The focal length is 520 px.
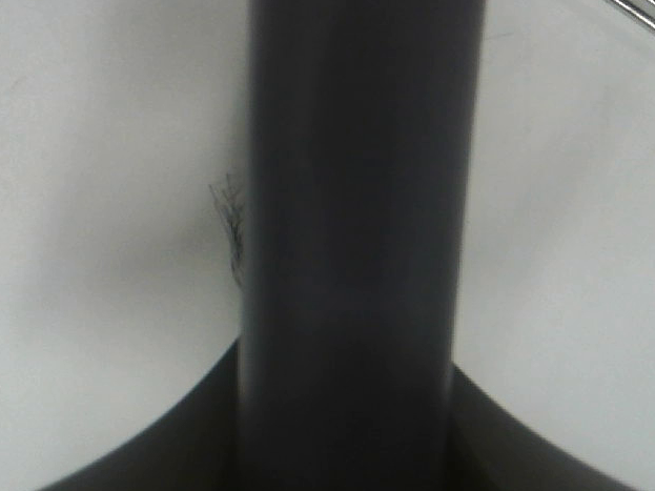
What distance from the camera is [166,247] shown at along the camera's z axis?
6.12 inches

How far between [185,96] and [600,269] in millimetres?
171

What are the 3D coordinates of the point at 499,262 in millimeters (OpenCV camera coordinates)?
(64, 6, 195)

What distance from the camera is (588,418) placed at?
0.783ft

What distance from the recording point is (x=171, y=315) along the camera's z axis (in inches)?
6.41

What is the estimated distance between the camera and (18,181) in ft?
0.45

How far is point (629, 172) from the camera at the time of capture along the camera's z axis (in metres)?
0.20

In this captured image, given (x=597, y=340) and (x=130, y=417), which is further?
(x=597, y=340)

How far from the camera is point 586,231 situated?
203mm

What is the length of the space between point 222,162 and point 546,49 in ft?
0.37

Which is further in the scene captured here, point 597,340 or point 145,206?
point 597,340

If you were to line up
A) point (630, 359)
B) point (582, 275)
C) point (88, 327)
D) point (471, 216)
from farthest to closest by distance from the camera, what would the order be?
point (630, 359), point (582, 275), point (471, 216), point (88, 327)

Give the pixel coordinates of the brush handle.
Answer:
(355,222)

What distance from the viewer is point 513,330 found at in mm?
208

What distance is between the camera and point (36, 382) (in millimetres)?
157

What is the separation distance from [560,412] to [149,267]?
183 millimetres

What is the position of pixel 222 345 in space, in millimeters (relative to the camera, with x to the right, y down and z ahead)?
(-34, 32, 172)

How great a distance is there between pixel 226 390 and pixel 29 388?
94 mm
